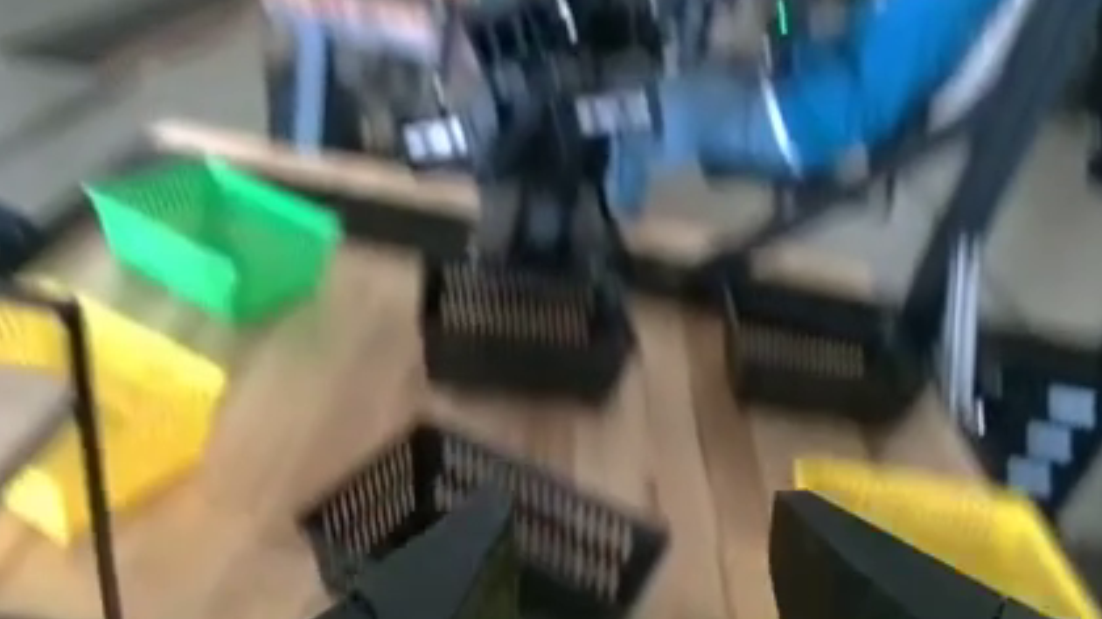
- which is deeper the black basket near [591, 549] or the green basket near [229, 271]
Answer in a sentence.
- When the black basket near [591, 549] and the green basket near [229, 271] are compared by camera distance, the farther is the green basket.
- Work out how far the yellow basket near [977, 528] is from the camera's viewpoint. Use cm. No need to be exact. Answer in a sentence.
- The yellow basket near [977, 528] has a depth from the camera of 53 cm.
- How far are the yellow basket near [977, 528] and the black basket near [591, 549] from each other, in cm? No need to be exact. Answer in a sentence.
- The 3D distance between the yellow basket near [977, 528] and the black basket near [591, 549] comes to 25 cm.
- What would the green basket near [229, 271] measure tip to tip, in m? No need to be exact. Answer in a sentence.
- End to end, the green basket near [229, 271] spans about 0.18 m.
